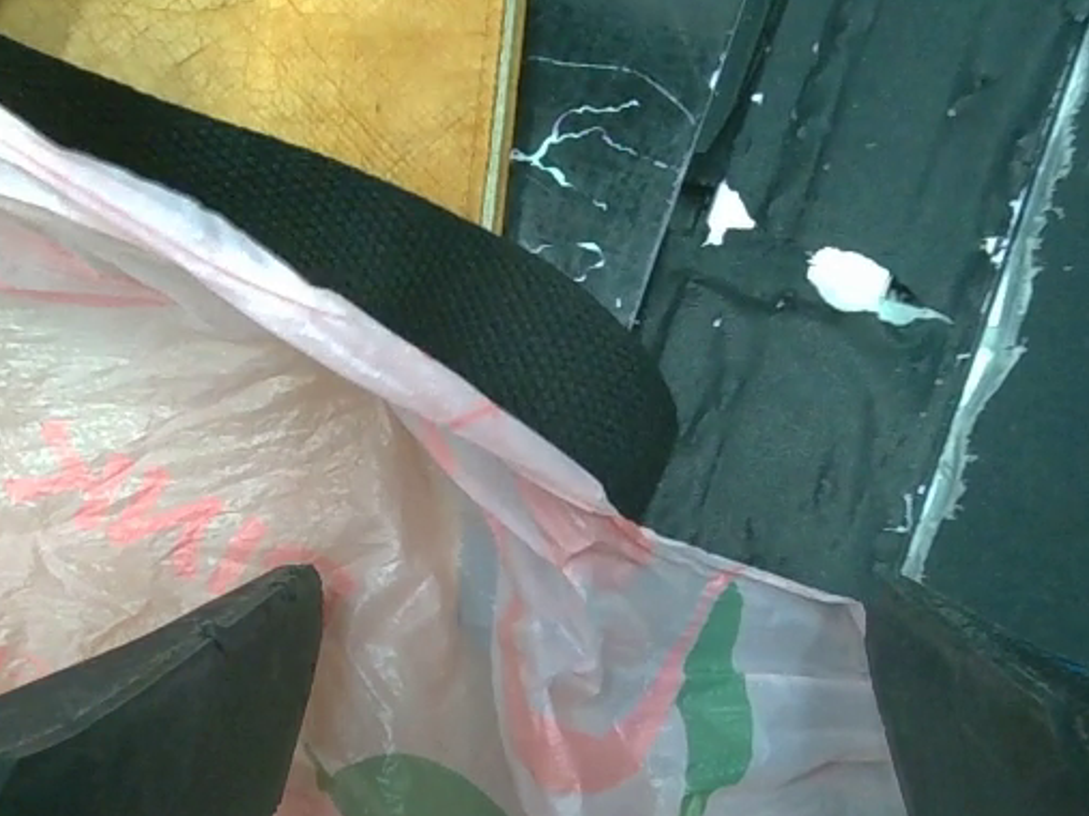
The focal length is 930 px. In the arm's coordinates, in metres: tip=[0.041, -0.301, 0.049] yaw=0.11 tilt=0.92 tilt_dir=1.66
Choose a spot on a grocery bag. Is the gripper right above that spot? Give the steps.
Grocery bag: pixel (61, 419)
Going straight down, the gripper lands at: (589, 592)
Offset right in the image ~ -0.093 m
Offset up in the image ~ 0.029 m
Image right, in the arm's axes = (cos(yaw), sin(yaw)) = (cos(0.11), sin(0.11)) = (0.994, 0.110)
Image up, in the arm's axes = (-sin(yaw), cos(yaw)) = (-0.110, 0.994)
Move = offset right * image right + offset up * image up = -0.093 * (0.994, 0.110) + 0.029 * (-0.110, 0.994) = (-0.096, 0.019) m
New position = tip + move = (0.041, -0.301) + (-0.096, 0.019) = (-0.055, -0.282) m
Length of the move = sqrt((-0.096)**2 + 0.019**2) = 0.098 m
Lined up (within 0.02 m)? 0.098 >= 0.02, so no
